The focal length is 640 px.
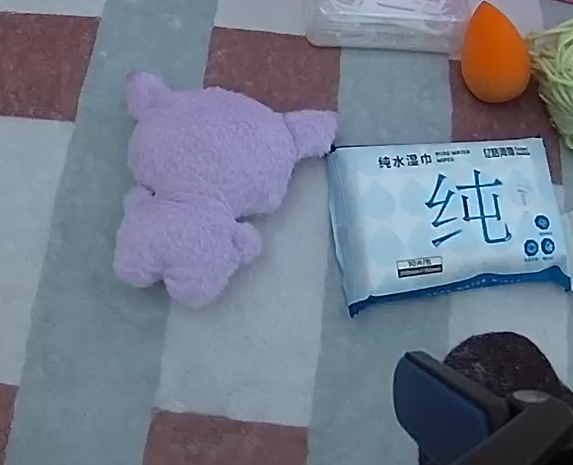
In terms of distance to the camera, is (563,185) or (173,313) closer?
(173,313)

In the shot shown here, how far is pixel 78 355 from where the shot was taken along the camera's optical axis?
0.918 ft

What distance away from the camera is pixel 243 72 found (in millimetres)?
334

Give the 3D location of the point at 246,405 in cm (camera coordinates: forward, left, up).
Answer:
(28.2, 1.7, -7.8)

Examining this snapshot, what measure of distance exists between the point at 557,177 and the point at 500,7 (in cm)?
11.3

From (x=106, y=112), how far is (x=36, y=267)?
0.290 feet

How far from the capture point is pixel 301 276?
30.4 centimetres

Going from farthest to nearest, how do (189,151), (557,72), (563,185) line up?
(563,185) > (557,72) > (189,151)

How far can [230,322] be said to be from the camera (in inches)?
11.54

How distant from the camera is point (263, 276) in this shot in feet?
0.990

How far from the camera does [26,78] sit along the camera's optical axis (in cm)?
32.0

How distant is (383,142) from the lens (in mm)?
331

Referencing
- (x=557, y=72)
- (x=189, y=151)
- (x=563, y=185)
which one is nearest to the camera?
(x=189, y=151)

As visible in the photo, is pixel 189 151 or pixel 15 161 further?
pixel 15 161

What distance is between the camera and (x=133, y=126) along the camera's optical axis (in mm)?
318

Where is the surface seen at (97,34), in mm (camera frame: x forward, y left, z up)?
(333, 102, 110)

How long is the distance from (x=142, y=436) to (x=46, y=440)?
4.4 cm

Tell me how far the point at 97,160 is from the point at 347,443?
0.183 meters

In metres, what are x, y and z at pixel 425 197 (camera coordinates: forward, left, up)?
(0.304, -0.067, 0.016)

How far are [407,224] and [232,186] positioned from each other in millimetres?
84

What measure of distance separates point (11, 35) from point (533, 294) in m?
0.316

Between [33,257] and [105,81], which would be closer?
[33,257]

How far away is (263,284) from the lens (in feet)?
0.986
